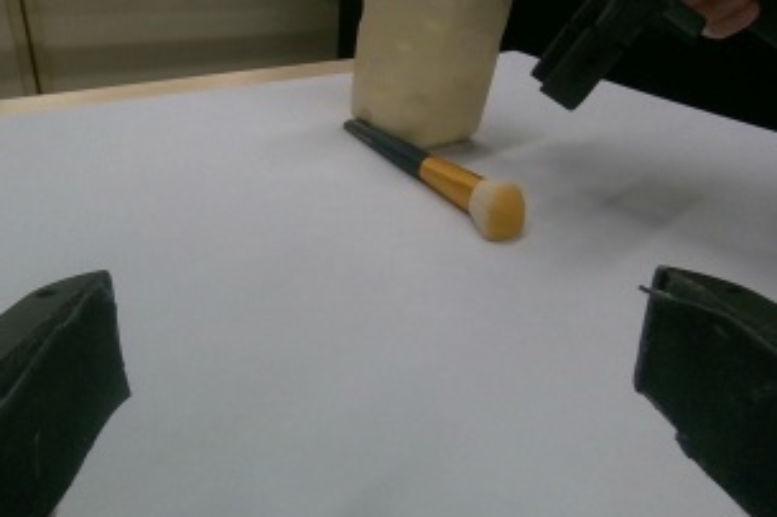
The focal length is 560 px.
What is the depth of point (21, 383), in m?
0.066
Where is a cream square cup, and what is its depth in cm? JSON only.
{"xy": [434, 19], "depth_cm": 34.4}
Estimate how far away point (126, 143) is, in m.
0.366
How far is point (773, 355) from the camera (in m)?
0.067
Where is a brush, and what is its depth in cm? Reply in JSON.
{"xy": [490, 199], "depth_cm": 30.6}
